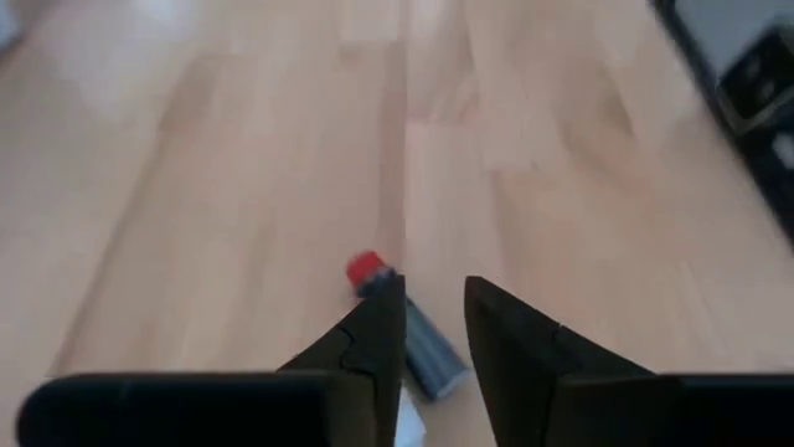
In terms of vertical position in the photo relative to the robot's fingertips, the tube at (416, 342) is further down.
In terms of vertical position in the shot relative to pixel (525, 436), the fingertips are further up.
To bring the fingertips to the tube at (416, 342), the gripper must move 0.4 centimetres to the left, 4.1 centimetres down and 3.7 centimetres forward.
